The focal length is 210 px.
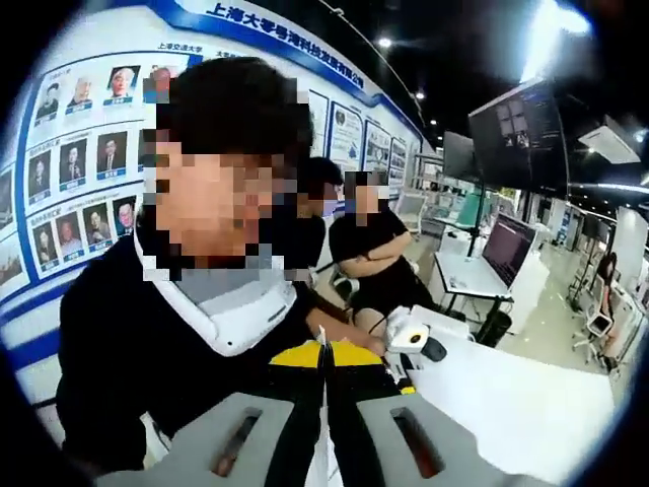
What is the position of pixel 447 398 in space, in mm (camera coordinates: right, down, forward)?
(290, 360, 347)

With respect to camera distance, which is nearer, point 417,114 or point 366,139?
point 366,139

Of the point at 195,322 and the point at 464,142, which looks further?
the point at 464,142

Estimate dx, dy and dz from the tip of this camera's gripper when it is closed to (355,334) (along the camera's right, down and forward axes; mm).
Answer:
(56, 139, 313)

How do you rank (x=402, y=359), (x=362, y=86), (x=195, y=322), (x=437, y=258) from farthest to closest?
(x=362, y=86) → (x=437, y=258) → (x=402, y=359) → (x=195, y=322)

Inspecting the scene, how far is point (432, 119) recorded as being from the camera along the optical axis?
373.1 centimetres

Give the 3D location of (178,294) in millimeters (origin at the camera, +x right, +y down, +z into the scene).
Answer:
(-163, 54, 193)

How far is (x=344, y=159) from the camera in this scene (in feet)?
7.088

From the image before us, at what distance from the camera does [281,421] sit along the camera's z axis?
0.045 meters

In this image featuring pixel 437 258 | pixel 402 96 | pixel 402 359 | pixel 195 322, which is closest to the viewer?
pixel 195 322

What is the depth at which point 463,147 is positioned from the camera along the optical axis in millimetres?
1200

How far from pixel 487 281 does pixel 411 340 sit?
0.510 metres

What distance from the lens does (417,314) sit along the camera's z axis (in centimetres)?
66.0

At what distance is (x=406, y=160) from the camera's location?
388.6 centimetres

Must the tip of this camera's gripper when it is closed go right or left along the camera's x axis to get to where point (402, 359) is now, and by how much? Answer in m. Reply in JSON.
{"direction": "right", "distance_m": 0.131}

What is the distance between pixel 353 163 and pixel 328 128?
620mm

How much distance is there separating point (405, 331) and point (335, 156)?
198.0 cm

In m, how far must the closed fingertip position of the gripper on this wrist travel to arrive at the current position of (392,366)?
0.271

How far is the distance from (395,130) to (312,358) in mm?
3898

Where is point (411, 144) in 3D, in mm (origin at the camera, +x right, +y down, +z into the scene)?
(1869, -2210, 3997)

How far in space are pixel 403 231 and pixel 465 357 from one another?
787 mm

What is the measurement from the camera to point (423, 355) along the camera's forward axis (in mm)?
489

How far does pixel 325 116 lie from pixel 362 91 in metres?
0.884

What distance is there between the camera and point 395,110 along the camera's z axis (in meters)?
2.973

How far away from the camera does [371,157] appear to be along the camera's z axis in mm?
2663

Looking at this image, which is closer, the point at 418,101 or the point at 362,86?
the point at 362,86

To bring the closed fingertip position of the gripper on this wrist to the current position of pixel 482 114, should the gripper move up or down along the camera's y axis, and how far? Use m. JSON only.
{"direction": "up", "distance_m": 0.617}
